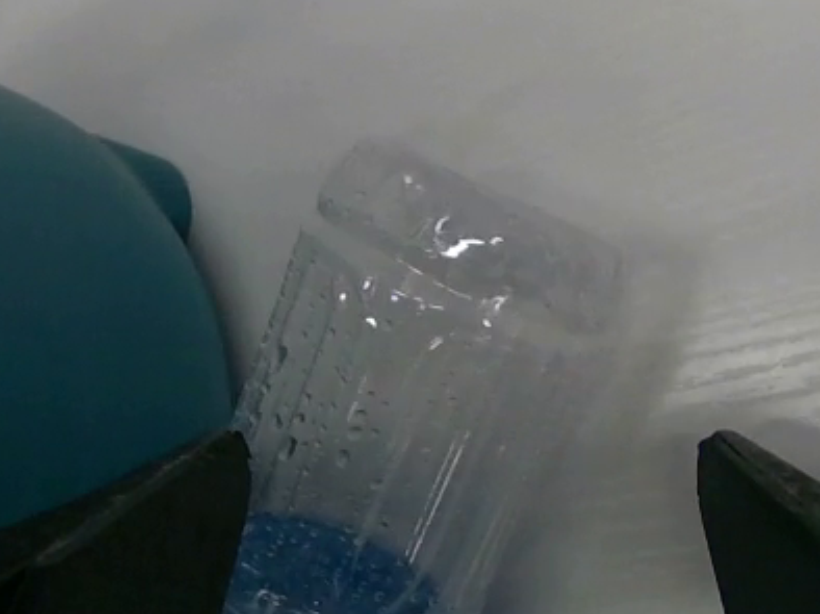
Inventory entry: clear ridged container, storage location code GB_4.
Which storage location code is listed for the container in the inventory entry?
GB_4
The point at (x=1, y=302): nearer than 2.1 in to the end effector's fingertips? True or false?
false
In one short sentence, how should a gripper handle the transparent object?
Grip it gently but securely, since it may be wet and slippery and could flex.
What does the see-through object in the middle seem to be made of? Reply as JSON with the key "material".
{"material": "clear plastic"}
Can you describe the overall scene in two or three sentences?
A clear, ridged container with droplets on it and a blue area towards its lower end lies on a pale surface. A smooth, rounded teal object fills the left side of the view. Two dark gripper fingers reach in from the lower left and lower right.
